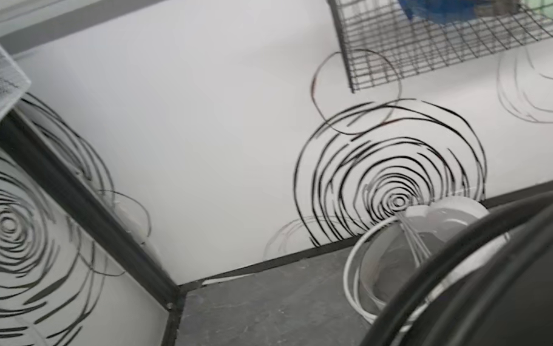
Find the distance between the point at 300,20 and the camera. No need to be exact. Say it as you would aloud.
Fifty-three centimetres

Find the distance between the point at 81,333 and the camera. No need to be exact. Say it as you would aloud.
Sixty centimetres

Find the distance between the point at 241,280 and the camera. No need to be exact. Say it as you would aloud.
Sixty-nine centimetres

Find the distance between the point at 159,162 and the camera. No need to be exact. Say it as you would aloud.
Sixty-seven centimetres

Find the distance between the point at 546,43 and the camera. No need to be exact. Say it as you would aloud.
Fifty centimetres

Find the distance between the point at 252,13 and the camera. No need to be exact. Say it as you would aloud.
Fifty-three centimetres

